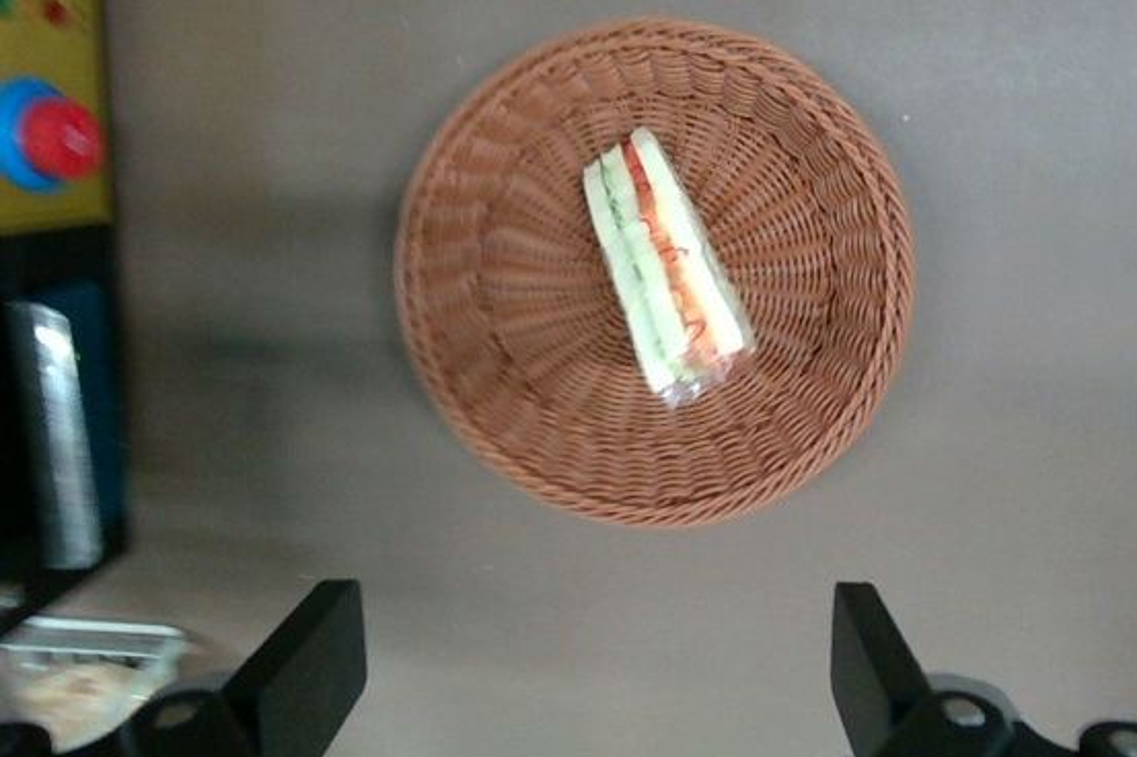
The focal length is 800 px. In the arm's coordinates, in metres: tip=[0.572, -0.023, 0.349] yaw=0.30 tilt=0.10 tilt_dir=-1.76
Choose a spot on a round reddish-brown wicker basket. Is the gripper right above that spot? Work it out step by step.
Round reddish-brown wicker basket: at (473, 350)
Spot straight below the gripper: (659, 321)
Gap right in the picture ~ -0.120 m
Gap up in the picture ~ -0.040 m
Picture right, in the arm's axes = (cos(yaw), sin(yaw)) = (cos(0.30), sin(0.30)) = (0.955, 0.296)
Picture up, in the arm's axes = (-sin(yaw), cos(yaw)) = (-0.296, 0.955)
Move = gap right * picture right + gap up * picture up = -0.120 * (0.955, 0.296) + (-0.040) * (-0.296, 0.955) = (-0.103, -0.074) m
Goal = tip + move = (0.572, -0.023) + (-0.103, -0.074) = (0.469, -0.097) m
Length of the move = sqrt((-0.103)**2 + (-0.074)**2) = 0.127 m
Lined up (within 0.02 m)? 0.127 >= 0.02, so no
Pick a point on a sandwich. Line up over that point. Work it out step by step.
Sandwich: at (665, 266)
Spot straight below the gripper: (659, 321)
Gap right in the picture ~ 0.002 m
Gap up in the picture ~ 0.024 m
Picture right, in the arm's axes = (cos(yaw), sin(yaw)) = (cos(0.30), sin(0.30)) = (0.955, 0.296)
Picture up, in the arm's axes = (-sin(yaw), cos(yaw)) = (-0.296, 0.955)
Move = gap right * picture right + gap up * picture up = 0.002 * (0.955, 0.296) + 0.024 * (-0.296, 0.955) = (-0.005, 0.024) m
Goal = tip + move = (0.572, -0.023) + (-0.005, 0.024) = (0.567, 0.001) m
Length of the move = sqrt((-0.005)**2 + 0.024**2) = 0.025 m
Lined up before the move (within 0.02 m)? 0.025 >= 0.02, so no
